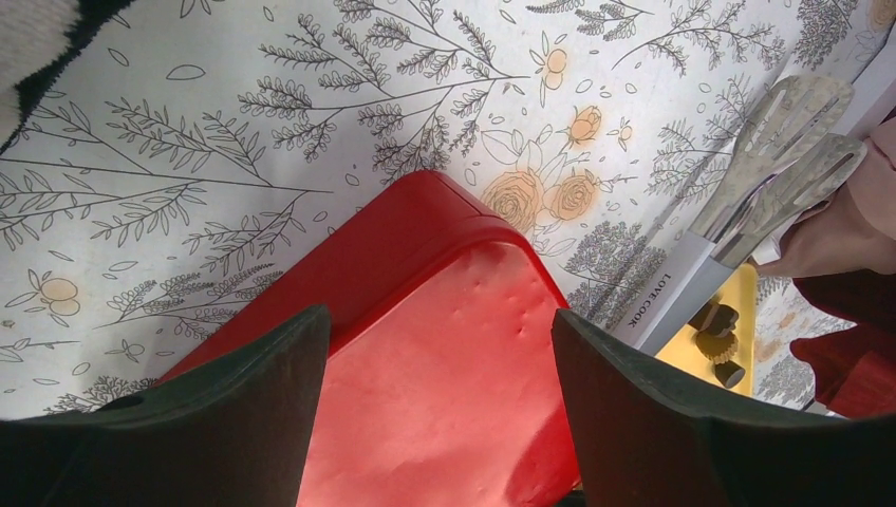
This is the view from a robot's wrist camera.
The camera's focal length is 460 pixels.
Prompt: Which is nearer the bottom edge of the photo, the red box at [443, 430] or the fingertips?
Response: the red box at [443, 430]

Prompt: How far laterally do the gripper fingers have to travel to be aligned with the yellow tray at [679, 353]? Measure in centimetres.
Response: right: 19.7

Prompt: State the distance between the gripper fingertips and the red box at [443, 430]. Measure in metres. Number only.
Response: 0.068

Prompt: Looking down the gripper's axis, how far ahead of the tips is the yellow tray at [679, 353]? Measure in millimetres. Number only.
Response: 103

